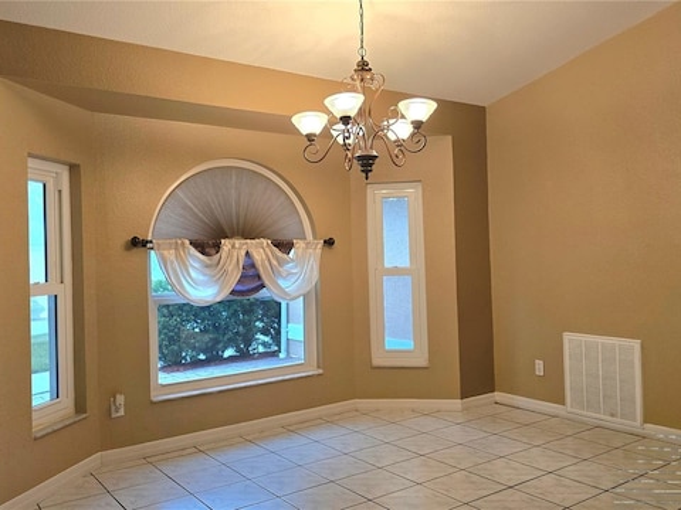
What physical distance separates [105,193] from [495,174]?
3.10 meters

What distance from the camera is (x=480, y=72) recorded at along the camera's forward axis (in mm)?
4311

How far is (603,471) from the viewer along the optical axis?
339 cm

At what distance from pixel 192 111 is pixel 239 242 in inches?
39.2

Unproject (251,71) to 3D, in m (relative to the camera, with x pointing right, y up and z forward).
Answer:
(-0.57, 1.18, 3.67)

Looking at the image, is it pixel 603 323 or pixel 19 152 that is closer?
pixel 19 152

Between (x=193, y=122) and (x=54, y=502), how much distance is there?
243cm

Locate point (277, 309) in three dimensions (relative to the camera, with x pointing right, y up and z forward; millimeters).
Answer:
(-507, -438, 4581)

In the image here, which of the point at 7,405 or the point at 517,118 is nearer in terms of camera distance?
the point at 7,405

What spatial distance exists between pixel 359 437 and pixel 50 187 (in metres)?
2.64

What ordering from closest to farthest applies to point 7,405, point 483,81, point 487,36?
point 7,405 → point 487,36 → point 483,81

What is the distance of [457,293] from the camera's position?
4.70m

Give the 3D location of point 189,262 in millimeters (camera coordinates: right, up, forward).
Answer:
(-1035, -54, 3902)

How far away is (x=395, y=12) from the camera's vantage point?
337 cm

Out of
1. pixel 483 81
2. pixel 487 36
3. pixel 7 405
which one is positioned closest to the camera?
pixel 7 405

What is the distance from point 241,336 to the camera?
4392mm

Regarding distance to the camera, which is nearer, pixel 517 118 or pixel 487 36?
pixel 487 36

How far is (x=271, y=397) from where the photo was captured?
171 inches

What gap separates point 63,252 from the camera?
11.4ft

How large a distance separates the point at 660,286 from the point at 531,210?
115 cm

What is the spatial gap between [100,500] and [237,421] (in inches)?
48.0

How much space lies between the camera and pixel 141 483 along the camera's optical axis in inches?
130

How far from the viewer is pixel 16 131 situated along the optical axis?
3.01 meters
